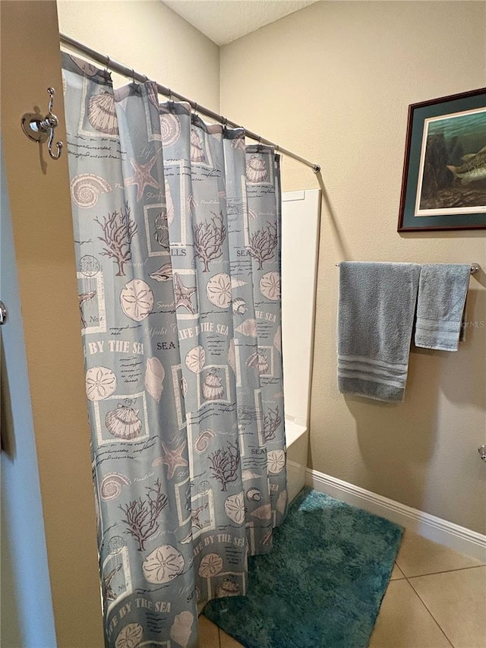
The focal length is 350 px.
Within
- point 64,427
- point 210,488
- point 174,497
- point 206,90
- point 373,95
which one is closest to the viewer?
point 64,427

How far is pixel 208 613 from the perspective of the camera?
1.35 m

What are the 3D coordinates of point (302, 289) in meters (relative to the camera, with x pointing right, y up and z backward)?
(0.32, 0.19, -1.88)

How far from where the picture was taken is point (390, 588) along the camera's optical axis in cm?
144

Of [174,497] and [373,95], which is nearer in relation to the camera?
[174,497]

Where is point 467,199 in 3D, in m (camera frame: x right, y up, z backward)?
(0.90, 0.50, -1.39)

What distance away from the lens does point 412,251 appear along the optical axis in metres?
1.55

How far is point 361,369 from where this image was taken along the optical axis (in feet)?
5.54

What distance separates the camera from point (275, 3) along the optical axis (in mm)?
1626

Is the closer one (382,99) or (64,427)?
(64,427)

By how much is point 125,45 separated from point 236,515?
2.00 meters

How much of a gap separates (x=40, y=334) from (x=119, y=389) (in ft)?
1.11

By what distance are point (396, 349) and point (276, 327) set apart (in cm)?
58

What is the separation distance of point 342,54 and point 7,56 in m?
1.54

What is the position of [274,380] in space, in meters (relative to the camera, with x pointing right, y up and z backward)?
(0.14, -0.24, -1.50)

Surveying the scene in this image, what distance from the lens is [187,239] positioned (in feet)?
3.55

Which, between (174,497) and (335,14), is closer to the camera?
(174,497)

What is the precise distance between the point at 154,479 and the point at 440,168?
1591 millimetres

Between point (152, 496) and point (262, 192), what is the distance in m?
1.14

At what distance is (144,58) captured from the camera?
5.20 feet

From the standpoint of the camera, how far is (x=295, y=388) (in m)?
2.00

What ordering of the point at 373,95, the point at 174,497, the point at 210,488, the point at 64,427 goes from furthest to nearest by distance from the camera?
1. the point at 373,95
2. the point at 210,488
3. the point at 174,497
4. the point at 64,427

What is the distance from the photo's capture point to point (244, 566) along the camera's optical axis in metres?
1.36
